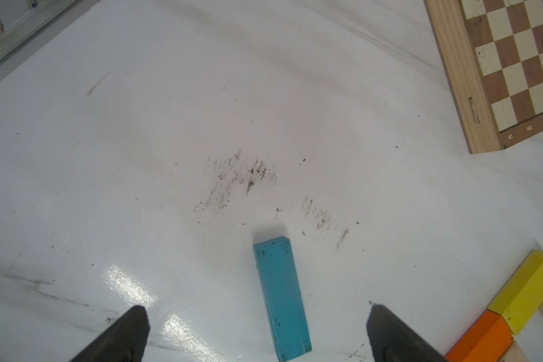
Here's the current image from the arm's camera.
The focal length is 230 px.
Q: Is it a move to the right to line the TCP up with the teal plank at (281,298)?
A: yes
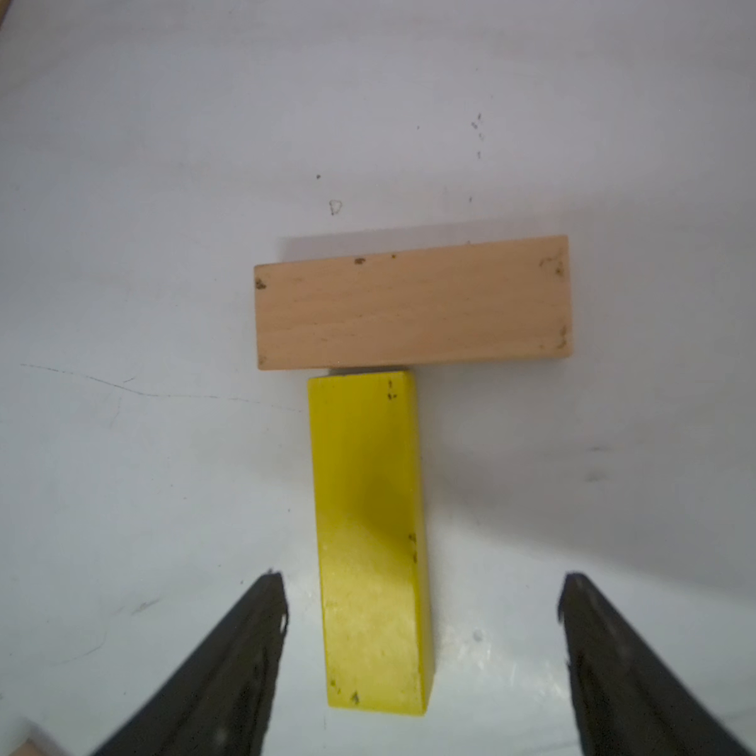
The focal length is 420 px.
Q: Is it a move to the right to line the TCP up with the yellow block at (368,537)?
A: no
